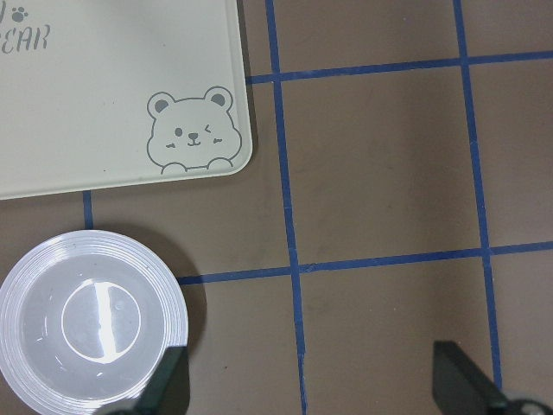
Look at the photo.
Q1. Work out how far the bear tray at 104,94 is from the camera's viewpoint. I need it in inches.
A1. Depth: 19.3in.

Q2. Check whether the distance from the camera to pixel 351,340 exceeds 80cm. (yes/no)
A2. no

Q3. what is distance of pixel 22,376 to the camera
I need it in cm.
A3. Depth: 45.5cm.

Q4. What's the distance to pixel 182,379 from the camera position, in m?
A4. About 0.139m from the camera.

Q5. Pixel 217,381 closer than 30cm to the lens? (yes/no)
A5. no

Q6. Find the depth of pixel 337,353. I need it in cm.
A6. Maybe 49.0cm.

